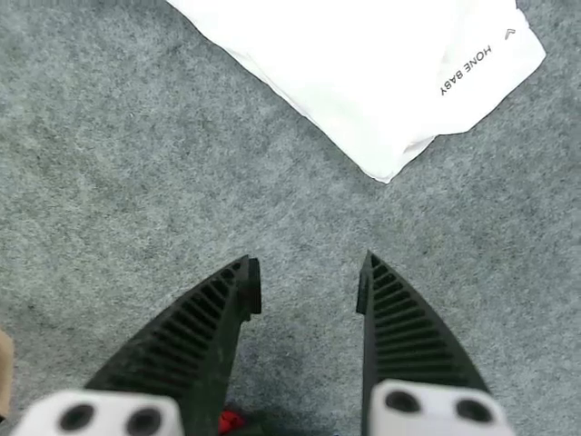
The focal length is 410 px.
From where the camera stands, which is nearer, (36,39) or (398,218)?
(36,39)

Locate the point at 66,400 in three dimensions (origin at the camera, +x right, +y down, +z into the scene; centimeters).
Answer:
(-3.9, 3.4, 7.5)

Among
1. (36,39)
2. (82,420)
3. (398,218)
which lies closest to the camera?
(82,420)

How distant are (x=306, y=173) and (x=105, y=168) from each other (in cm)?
10.4

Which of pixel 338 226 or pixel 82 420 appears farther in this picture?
pixel 338 226

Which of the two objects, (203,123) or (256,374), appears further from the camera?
(256,374)

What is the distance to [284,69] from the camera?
0.189m

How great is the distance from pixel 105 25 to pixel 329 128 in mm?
110

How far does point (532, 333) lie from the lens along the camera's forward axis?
28.0 cm

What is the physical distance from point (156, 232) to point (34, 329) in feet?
0.311

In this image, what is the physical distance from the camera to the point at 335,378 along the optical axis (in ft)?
0.912

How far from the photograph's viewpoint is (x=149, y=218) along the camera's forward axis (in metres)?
0.224

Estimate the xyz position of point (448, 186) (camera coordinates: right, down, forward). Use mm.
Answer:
(91, -14, 231)

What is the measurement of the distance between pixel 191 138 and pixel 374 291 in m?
0.130

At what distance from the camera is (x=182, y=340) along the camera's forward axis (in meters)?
0.096

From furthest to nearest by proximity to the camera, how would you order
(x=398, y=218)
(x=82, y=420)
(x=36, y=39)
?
1. (x=398, y=218)
2. (x=36, y=39)
3. (x=82, y=420)

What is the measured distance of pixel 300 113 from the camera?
0.671ft

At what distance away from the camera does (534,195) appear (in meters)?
0.239

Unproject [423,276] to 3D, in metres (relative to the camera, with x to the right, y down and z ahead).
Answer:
(0.084, 0.040, 0.253)

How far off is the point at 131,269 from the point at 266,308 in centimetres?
8.2

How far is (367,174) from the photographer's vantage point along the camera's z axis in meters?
0.223

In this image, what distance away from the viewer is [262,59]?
0.187 meters

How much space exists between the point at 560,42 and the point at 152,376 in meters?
0.236
